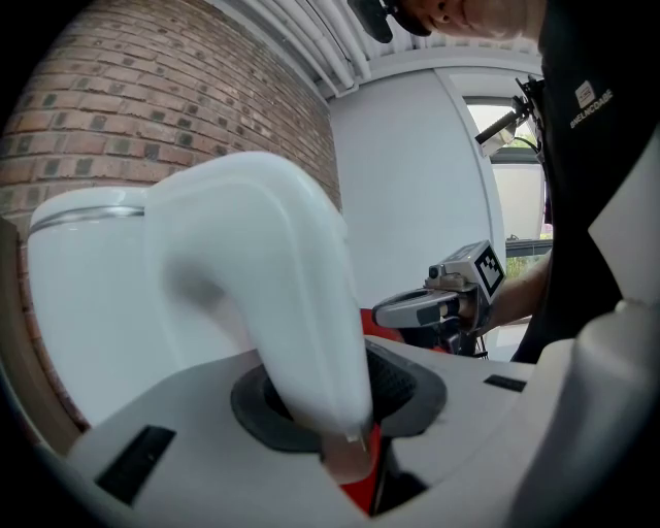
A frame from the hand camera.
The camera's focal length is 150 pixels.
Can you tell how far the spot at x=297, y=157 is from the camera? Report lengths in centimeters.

71.7

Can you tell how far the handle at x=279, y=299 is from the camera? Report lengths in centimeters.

5.1

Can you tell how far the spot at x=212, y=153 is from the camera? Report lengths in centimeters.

34.5

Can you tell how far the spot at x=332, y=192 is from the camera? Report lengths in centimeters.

105.7

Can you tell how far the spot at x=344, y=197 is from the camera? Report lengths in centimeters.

117.5

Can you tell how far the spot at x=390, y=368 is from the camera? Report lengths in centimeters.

6.2

